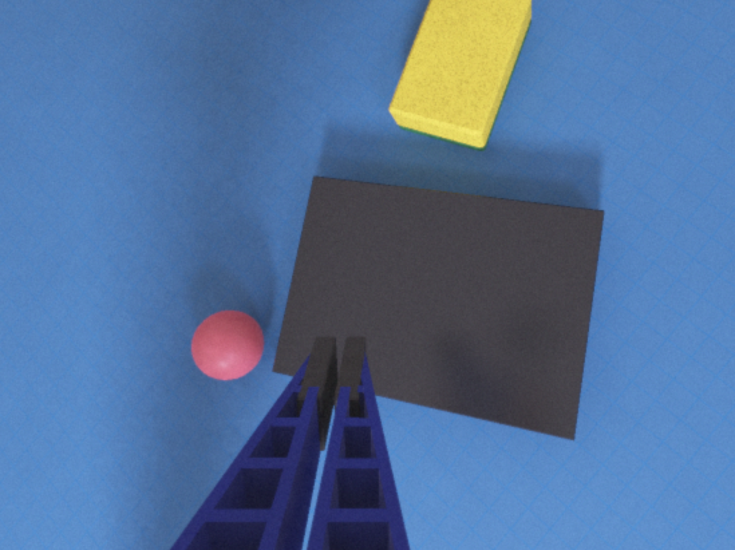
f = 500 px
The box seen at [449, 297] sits 266 millimeters from the camera.
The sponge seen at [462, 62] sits 270 millimeters from the camera.
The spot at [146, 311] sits 348 millimeters from the camera.
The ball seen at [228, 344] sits 284 millimeters from the camera.
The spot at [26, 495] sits 359 millimeters from the camera.
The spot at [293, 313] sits 293 millimeters from the camera.
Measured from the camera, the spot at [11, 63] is 412 millimeters away.
